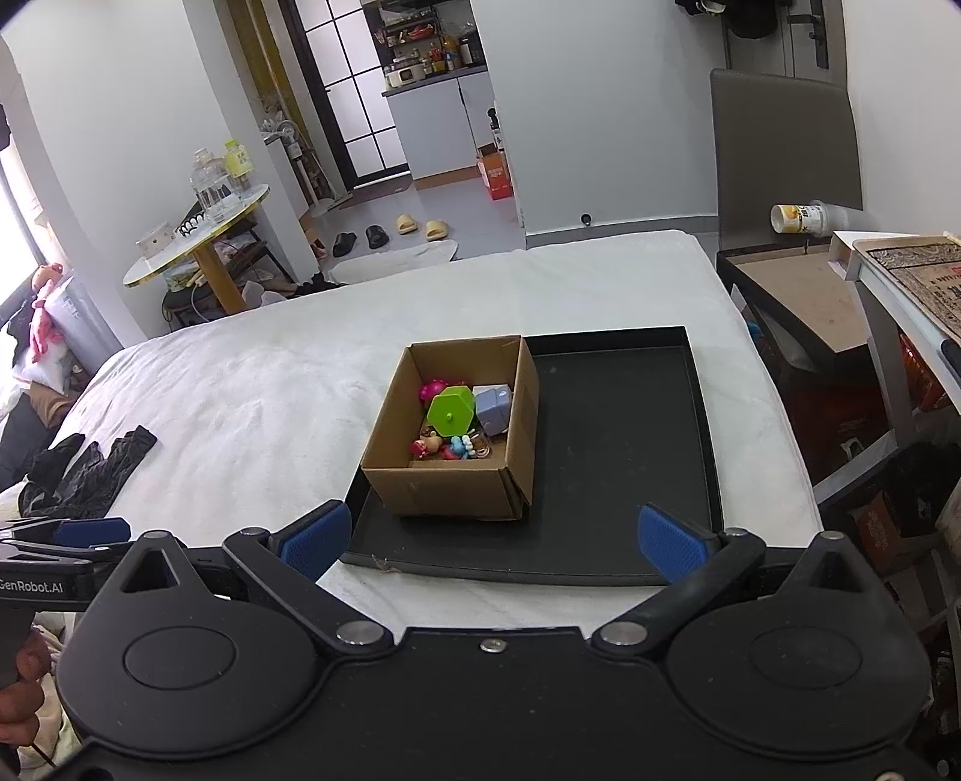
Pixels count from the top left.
Can the hand, opened 30 centimeters, get around the cardboard box located at x=495, y=486? (Y/N) -> Y
Can the hand, opened 9 centimeters, get around the green cube? (Y/N) -> Y
Compare the depth of the black tray located at x=622, y=421 and the white bed cover; which is closer to the camera? -> Going with the black tray.
